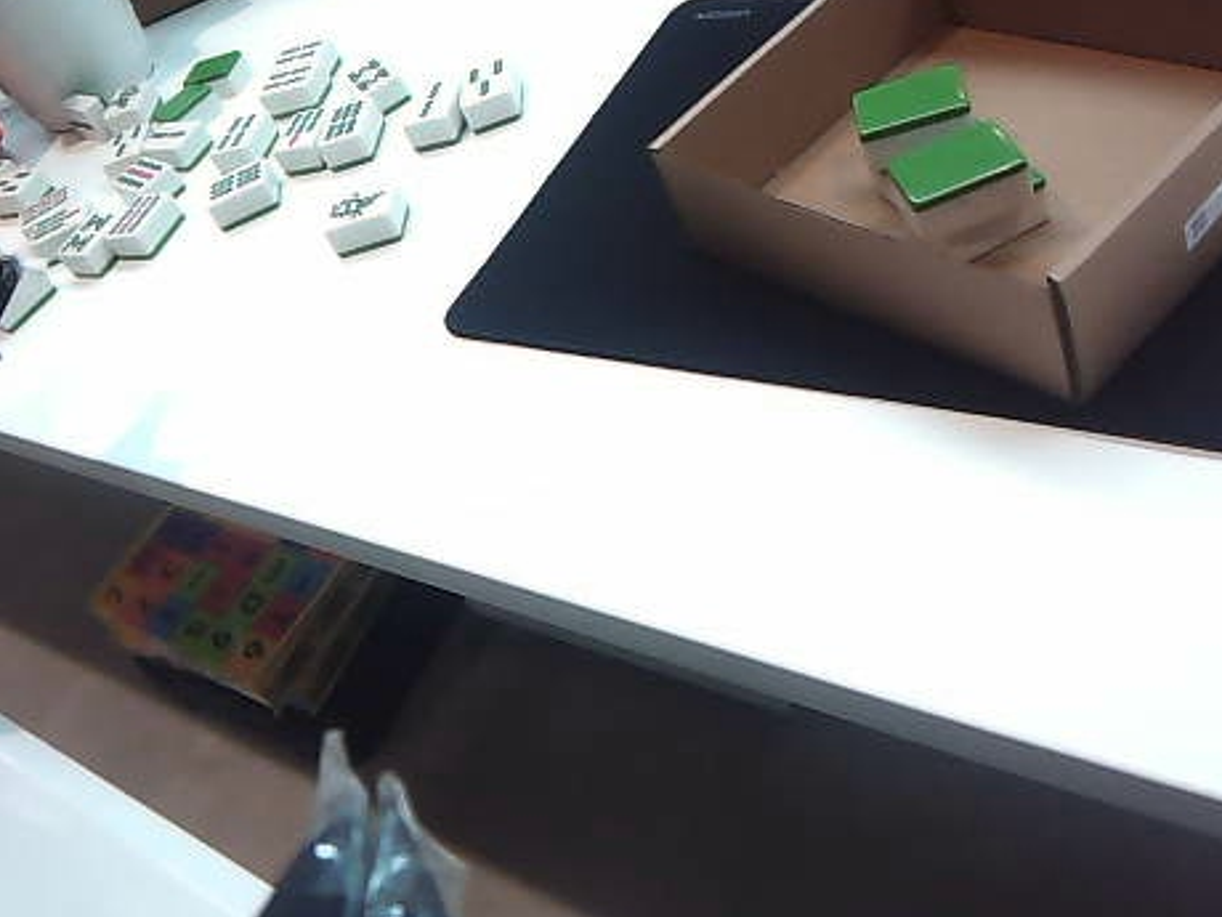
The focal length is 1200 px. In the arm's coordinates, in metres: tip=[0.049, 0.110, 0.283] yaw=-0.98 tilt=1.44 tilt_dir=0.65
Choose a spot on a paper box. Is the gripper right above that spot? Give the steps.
Paper box: pixel (997, 139)
Where the gripper would land: below the image
Error right in the image ~ 0.122 m
Error up in the image ~ 0.366 m
Image right, in the arm's axes = (cos(yaw), sin(yaw)) = (cos(-0.98), sin(-0.98)) = (0.557, -0.830)
Image up, in the arm's axes = (-sin(yaw), cos(yaw)) = (0.830, 0.557)
Move = error right * image right + error up * image up = 0.122 * (0.557, -0.830) + 0.366 * (0.830, 0.557) = (0.372, 0.103) m
Goal = tip + move = (0.049, 0.110) + (0.372, 0.103) = (0.421, 0.213) m
Distance to move = sqrt(0.372**2 + 0.103**2) = 0.386 m
Lined up (within 0.02 m)? 0.386 >= 0.02, so no
